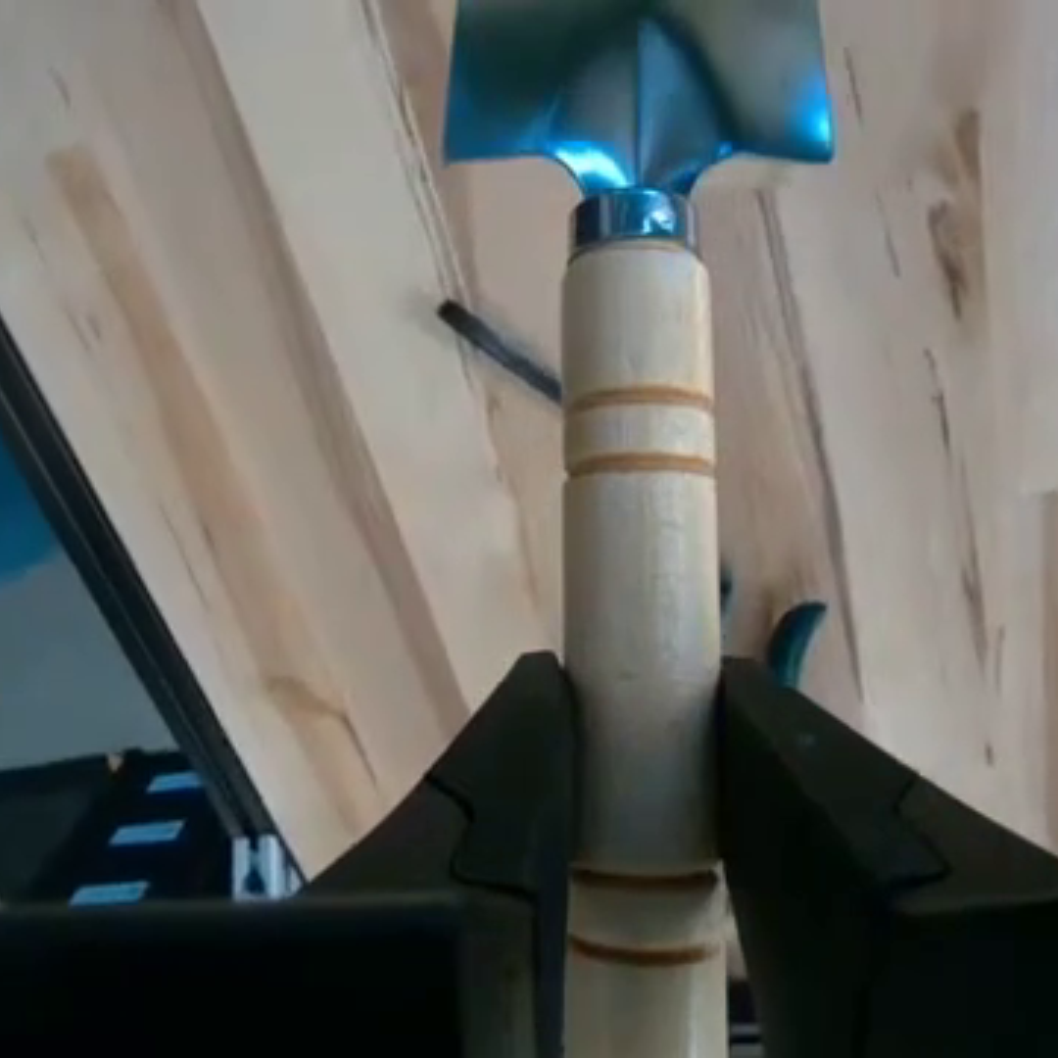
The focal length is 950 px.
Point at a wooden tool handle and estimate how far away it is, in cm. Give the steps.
Pixel: (645, 997)
Endpoints: (565, 650), (718, 648)
Apparent size = √((718 - 565)² + (650 - 648)²) = 153 px
True size ≈ 1.6 cm
Distance from the camera = focal length × true size / apparent size = 950 × 1.6 / 153 = 9.9 cm
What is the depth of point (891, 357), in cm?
26.2
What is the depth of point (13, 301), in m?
0.279
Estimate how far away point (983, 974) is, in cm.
4.7
